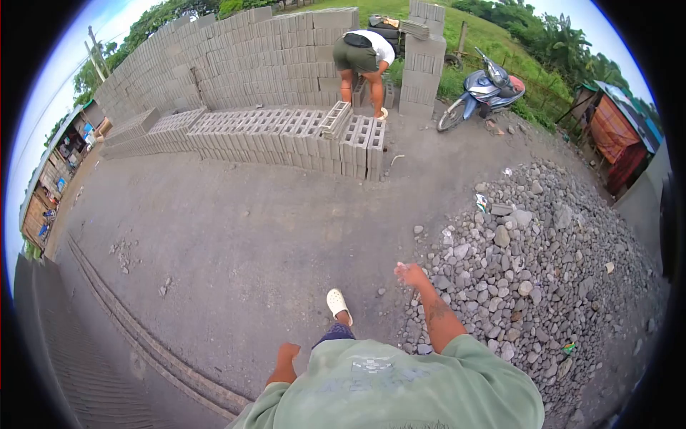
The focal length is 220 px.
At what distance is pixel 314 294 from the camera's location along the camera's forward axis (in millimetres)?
1398

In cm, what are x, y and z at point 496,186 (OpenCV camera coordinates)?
(152.4, -40.1, 175.0)

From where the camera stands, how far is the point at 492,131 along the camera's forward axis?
2.124 metres

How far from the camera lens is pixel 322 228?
166.4 centimetres

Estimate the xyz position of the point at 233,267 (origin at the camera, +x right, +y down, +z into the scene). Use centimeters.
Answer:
(-83.6, 31.3, 153.1)

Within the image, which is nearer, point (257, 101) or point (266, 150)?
point (266, 150)

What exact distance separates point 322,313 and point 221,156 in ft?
6.181

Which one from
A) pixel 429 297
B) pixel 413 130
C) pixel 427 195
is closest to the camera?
pixel 429 297

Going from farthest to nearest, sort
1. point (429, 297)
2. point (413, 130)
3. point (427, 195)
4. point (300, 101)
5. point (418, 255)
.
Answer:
point (300, 101) > point (413, 130) > point (427, 195) > point (418, 255) > point (429, 297)

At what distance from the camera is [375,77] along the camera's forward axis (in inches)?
66.91

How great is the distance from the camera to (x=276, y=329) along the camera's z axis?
129.0 cm

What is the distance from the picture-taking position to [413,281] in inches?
22.82

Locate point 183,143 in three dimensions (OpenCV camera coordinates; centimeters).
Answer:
(-203.0, -107.2, 211.2)

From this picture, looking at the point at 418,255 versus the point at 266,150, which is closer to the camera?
the point at 418,255

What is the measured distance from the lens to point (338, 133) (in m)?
1.448

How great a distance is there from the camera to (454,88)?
2389 mm

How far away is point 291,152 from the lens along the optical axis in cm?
178.5

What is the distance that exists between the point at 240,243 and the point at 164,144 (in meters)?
2.209

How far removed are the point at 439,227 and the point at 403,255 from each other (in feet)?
1.264

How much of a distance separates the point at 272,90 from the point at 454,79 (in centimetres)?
276.2

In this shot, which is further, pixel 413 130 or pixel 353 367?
pixel 413 130

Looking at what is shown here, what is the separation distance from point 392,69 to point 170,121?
3.435 metres

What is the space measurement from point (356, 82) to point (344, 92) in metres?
0.632
